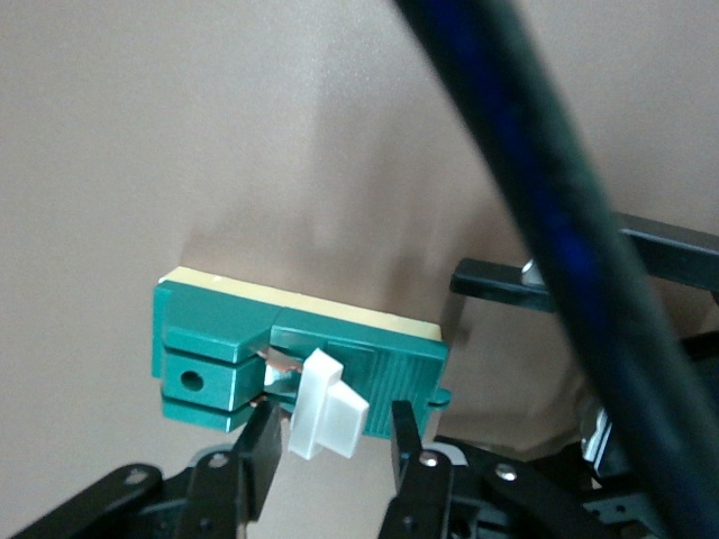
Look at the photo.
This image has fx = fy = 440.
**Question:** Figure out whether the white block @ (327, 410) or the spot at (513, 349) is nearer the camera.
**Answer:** white block @ (327, 410)

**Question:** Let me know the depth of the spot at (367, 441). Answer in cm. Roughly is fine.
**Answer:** 21

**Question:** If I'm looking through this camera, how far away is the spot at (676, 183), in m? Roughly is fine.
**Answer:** 0.16

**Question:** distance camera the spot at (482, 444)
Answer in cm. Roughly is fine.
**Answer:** 21

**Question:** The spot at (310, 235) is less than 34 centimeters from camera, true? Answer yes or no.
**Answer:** Yes.

